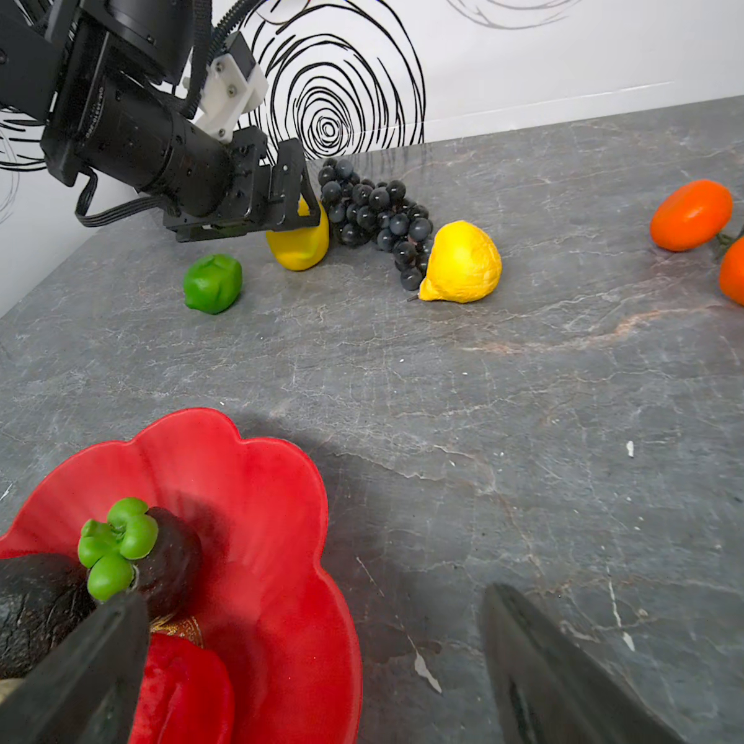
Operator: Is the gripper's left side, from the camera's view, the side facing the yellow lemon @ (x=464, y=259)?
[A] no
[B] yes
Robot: [A] no
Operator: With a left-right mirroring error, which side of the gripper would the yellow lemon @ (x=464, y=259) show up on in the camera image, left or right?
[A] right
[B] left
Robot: [B] left
